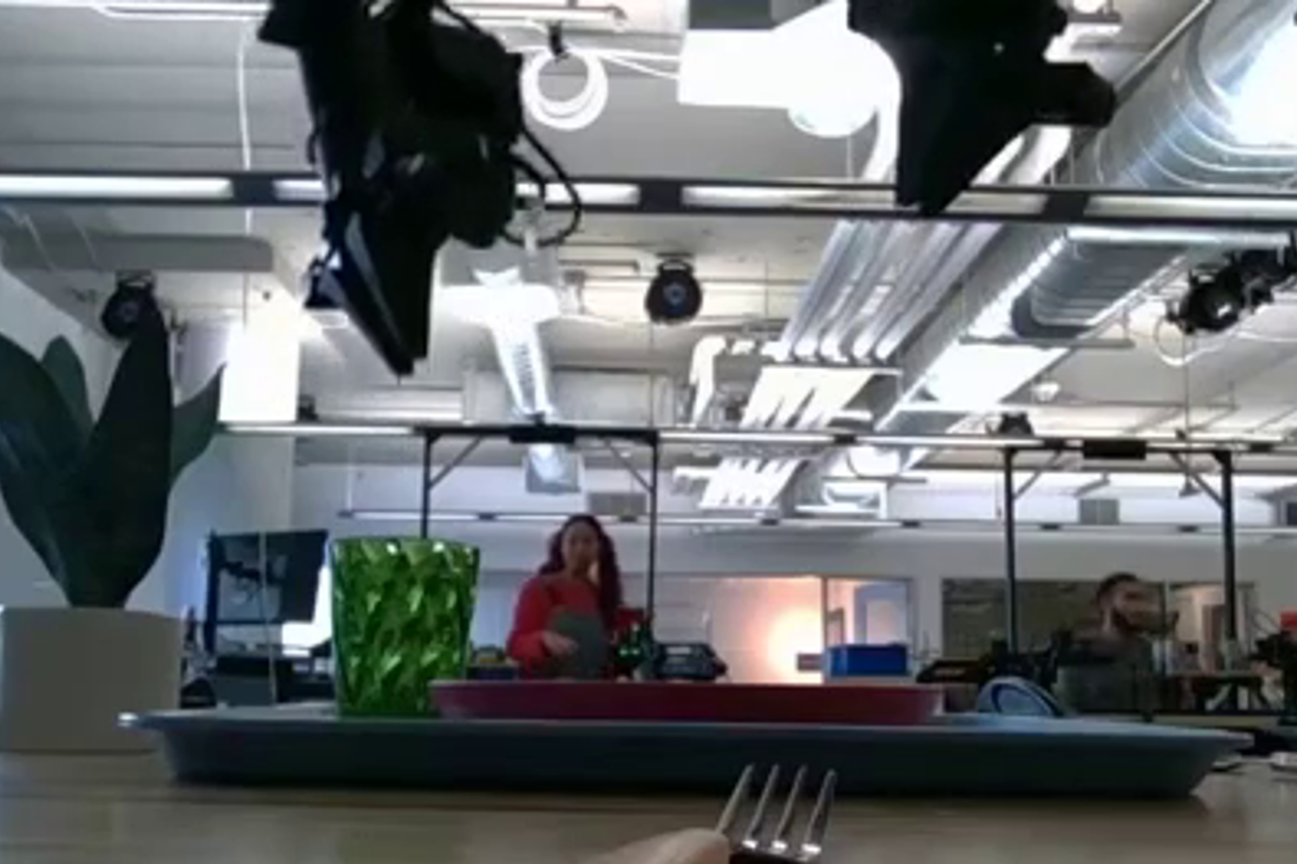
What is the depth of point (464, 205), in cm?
63.1
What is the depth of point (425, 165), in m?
0.551
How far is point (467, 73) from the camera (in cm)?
63.9
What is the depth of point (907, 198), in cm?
53.1
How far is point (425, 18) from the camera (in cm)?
63.4
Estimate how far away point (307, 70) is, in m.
0.606
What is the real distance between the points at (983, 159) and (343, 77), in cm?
34.5
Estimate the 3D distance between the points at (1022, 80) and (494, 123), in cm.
31.0
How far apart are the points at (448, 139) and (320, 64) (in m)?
0.125
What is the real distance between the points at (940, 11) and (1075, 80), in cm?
10.9
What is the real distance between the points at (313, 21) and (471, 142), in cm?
14.8
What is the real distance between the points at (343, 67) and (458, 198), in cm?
9.1
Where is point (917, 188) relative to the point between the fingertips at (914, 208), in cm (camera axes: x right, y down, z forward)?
-0.3, -0.4, -1.5
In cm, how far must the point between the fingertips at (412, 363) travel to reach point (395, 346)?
1.7
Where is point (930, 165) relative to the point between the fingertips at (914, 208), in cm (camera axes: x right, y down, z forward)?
0.2, -1.3, -2.1
